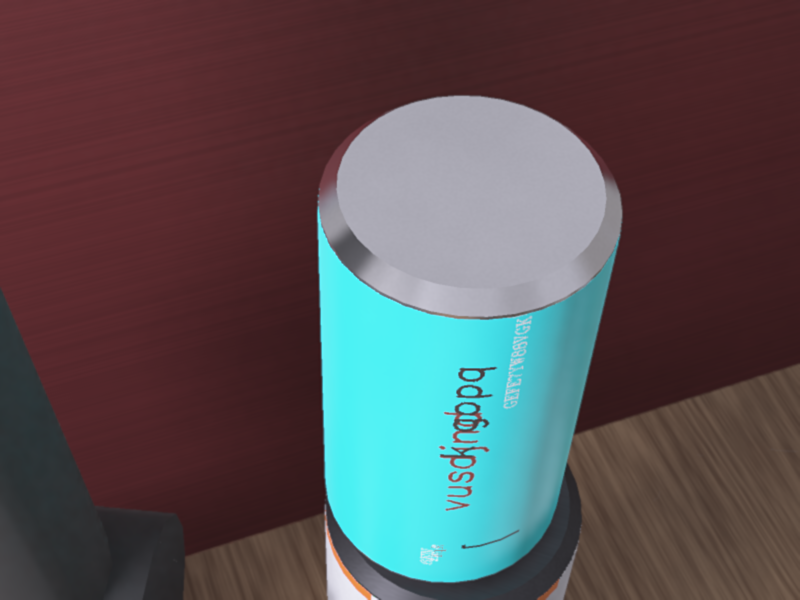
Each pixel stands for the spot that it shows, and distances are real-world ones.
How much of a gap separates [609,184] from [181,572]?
0.921 ft

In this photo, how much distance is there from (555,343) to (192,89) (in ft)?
1.16

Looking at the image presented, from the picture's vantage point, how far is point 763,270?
888mm

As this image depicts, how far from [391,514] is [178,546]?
18.1 cm

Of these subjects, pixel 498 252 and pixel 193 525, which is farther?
pixel 193 525

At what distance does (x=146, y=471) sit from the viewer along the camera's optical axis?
798 millimetres

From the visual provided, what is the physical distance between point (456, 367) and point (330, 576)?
135 millimetres

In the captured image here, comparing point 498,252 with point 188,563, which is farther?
point 188,563

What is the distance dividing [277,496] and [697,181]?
34.6cm

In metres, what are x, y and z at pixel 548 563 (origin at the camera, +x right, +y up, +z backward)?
(0.041, -0.073, -0.357)

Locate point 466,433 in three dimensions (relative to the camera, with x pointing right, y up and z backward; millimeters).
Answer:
(15, -30, -292)

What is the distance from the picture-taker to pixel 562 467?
33.7cm

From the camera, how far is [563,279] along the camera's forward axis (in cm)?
26.4

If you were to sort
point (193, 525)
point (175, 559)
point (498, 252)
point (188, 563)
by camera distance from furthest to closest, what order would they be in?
point (193, 525), point (188, 563), point (175, 559), point (498, 252)

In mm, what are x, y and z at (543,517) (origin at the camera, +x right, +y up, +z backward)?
(38, -58, -346)

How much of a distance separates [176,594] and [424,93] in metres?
0.28

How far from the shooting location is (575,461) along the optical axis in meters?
0.68

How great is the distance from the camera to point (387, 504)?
324mm

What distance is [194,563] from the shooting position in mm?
636

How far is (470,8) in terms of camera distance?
2.010 ft

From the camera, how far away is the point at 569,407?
30.7cm

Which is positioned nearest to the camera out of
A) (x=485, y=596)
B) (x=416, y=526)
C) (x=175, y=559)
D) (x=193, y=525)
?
(x=416, y=526)
